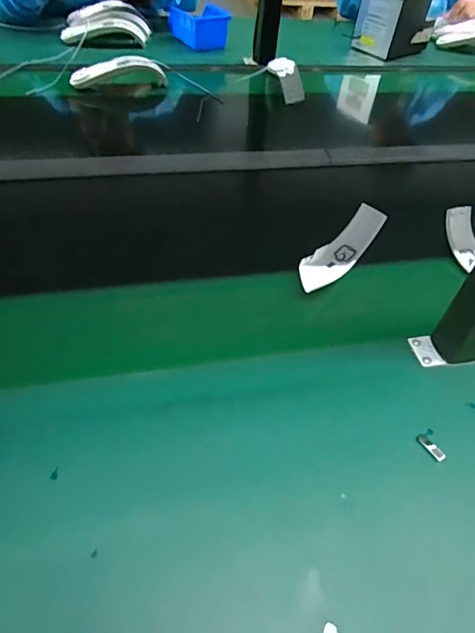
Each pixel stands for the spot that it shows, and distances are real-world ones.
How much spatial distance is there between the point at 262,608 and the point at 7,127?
1496 millimetres

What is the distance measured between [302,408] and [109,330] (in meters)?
0.248

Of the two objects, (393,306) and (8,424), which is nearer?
(8,424)

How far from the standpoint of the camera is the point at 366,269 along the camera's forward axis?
1.985ft

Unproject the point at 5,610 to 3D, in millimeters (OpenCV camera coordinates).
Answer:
(-170, 216, 320)

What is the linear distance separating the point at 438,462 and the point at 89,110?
1.204m

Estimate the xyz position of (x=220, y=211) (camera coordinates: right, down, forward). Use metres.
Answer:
(-0.039, -0.243, 1.007)

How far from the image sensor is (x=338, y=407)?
432 mm

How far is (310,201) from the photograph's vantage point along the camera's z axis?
1.024 meters

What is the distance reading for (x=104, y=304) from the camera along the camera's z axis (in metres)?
0.522

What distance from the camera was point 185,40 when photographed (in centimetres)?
114.4

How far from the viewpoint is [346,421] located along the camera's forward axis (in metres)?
0.425

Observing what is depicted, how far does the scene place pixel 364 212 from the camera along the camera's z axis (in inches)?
24.18

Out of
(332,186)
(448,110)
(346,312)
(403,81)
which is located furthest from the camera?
(448,110)

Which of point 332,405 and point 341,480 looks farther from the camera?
point 332,405

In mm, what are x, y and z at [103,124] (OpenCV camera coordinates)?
(-383, -551, 1253)

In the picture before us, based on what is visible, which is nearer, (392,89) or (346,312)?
(346,312)

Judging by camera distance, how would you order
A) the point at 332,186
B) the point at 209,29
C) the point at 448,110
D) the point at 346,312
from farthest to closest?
the point at 448,110 → the point at 209,29 → the point at 332,186 → the point at 346,312

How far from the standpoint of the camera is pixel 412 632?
0.329 metres

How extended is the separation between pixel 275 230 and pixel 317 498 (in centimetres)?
77.2

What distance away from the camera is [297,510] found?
0.371 metres

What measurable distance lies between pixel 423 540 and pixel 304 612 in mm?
119

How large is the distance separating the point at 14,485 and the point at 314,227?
33.69 inches
